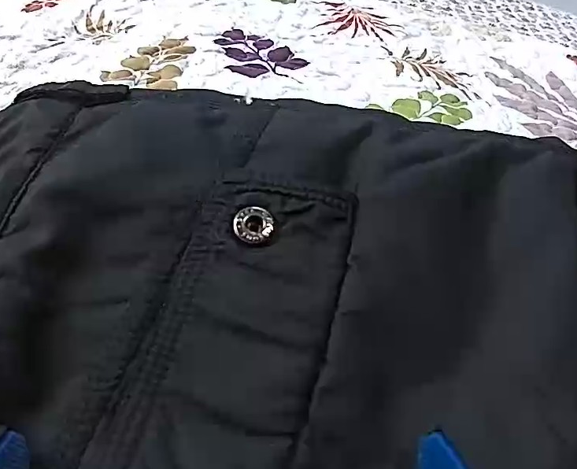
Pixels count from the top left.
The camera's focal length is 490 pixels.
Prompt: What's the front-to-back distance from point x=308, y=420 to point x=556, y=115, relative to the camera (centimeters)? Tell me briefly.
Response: Behind point x=308, y=420, at a greater camera distance, sits point x=556, y=115, by 24.4 centimetres.

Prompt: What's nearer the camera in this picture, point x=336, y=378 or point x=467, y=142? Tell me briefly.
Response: Of point x=336, y=378 and point x=467, y=142, the lower depth value goes to point x=336, y=378.

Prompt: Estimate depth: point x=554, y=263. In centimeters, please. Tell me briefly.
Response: Point x=554, y=263 sits 15.0 centimetres from the camera.

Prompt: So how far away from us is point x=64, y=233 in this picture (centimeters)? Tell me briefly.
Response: Along the camera's viewing axis, point x=64, y=233 is 12.8 centimetres out.

